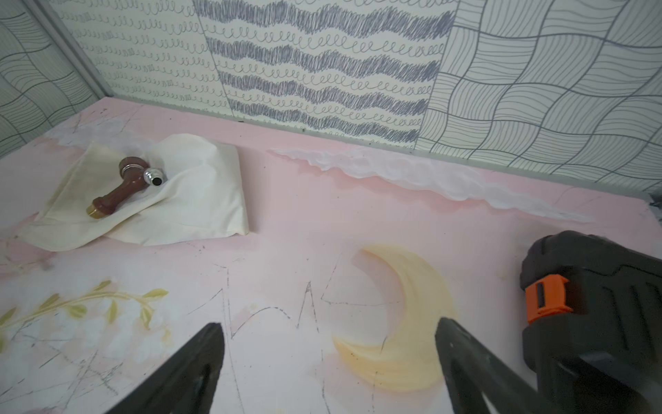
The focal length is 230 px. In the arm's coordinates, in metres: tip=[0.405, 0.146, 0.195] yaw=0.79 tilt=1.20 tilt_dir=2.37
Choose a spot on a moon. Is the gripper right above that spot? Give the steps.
Moon: pixel (401, 365)
Going straight down, the gripper lands at: (330, 388)
Error right in the image ~ 0.072 m
Error up in the image ~ 0.019 m
Image right, in the arm's axes = (cos(yaw), sin(yaw)) = (cos(0.79), sin(0.79)) = (0.704, 0.710)
Image up, in the arm's axes = (-sin(yaw), cos(yaw)) = (-0.710, 0.704)
Move = error right * image right + error up * image up = 0.072 * (0.704, 0.710) + 0.019 * (-0.710, 0.704) = (0.037, 0.064) m
Goal = tip + move = (0.405, 0.146) + (0.037, 0.064) = (0.442, 0.210) m
Length of the move = sqrt(0.037**2 + 0.064**2) = 0.074 m
Lined up (within 0.02 m)? 0.074 >= 0.02, so no
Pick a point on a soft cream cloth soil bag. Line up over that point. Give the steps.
Soft cream cloth soil bag: pixel (194, 207)
Going straight down, the gripper lands at: (330, 388)
Error right in the image ~ -0.183 m
Error up in the image ~ 0.176 m
Image right, in the arm's axes = (cos(yaw), sin(yaw)) = (cos(0.79), sin(0.79)) = (0.704, 0.710)
Image up, in the arm's axes = (-sin(yaw), cos(yaw)) = (-0.710, 0.704)
Move = error right * image right + error up * image up = -0.183 * (0.704, 0.710) + 0.176 * (-0.710, 0.704) = (-0.254, -0.006) m
Goal = tip + move = (0.405, 0.146) + (-0.254, -0.006) = (0.151, 0.140) m
Length of the move = sqrt((-0.254)**2 + (-0.006)**2) = 0.254 m
Already lined up (within 0.02 m)? 0.254 >= 0.02, so no
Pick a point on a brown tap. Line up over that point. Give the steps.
Brown tap: pixel (136, 171)
Going straight down, the gripper lands at: (330, 388)
Error right in the image ~ -0.317 m
Error up in the image ~ 0.259 m
Image right, in the arm's axes = (cos(yaw), sin(yaw)) = (cos(0.79), sin(0.79)) = (0.704, 0.710)
Image up, in the arm's axes = (-sin(yaw), cos(yaw)) = (-0.710, 0.704)
Move = error right * image right + error up * image up = -0.317 * (0.704, 0.710) + 0.259 * (-0.710, 0.704) = (-0.407, -0.043) m
Goal = tip + move = (0.405, 0.146) + (-0.407, -0.043) = (-0.002, 0.103) m
Length of the move = sqrt((-0.407)**2 + (-0.043)**2) = 0.409 m
Already lined up (within 0.02 m)? 0.409 >= 0.02, so no
